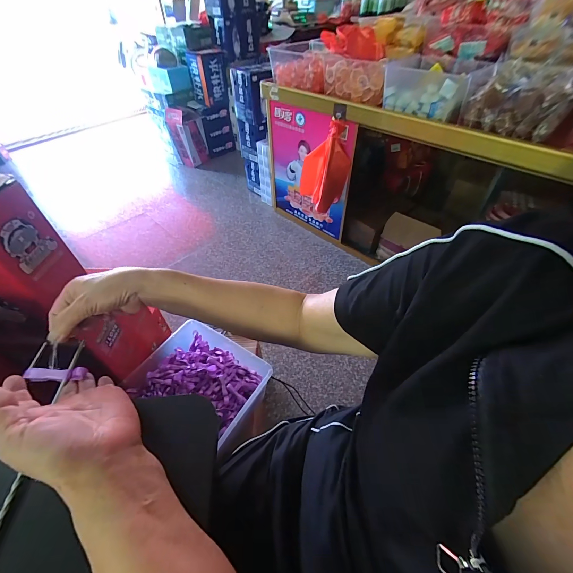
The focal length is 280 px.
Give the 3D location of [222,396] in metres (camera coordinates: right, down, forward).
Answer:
(-0.160, 0.275, 0.691)

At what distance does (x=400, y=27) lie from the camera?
1209 millimetres

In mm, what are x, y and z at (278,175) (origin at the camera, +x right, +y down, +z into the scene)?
(-56, -729, 1815)

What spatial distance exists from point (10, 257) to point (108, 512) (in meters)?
0.406

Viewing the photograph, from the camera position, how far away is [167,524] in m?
0.197

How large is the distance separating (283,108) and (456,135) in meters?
0.871

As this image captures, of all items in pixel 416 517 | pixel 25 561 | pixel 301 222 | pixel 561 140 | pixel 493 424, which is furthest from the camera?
pixel 301 222

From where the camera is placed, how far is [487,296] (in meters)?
0.185

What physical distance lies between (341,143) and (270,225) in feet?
2.432

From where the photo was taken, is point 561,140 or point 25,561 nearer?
point 25,561

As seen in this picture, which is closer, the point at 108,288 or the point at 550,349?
the point at 550,349

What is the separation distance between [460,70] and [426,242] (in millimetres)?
1320

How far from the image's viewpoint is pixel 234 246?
175.3cm

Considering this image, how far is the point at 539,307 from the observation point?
16.4 cm

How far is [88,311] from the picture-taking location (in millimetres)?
321

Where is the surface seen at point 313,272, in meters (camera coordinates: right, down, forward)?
(0.154, -0.082, 1.565)

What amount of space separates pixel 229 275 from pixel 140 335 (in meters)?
0.770

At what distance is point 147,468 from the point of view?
221 mm

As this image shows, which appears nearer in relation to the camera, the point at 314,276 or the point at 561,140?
the point at 561,140

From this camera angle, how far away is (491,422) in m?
0.154

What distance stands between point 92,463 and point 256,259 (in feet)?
4.866

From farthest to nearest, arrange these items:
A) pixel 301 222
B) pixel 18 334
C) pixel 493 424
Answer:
1. pixel 301 222
2. pixel 18 334
3. pixel 493 424

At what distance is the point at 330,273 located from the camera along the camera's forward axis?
1.556 meters
